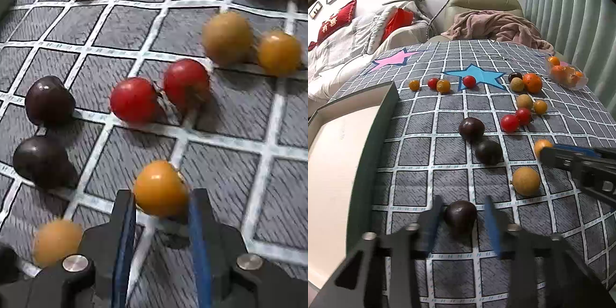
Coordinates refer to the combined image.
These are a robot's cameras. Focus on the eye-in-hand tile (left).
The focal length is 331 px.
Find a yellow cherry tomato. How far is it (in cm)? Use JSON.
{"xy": [161, 189], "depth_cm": 11.9}
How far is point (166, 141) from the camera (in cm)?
15.3
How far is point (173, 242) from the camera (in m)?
0.128
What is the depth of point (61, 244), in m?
0.117
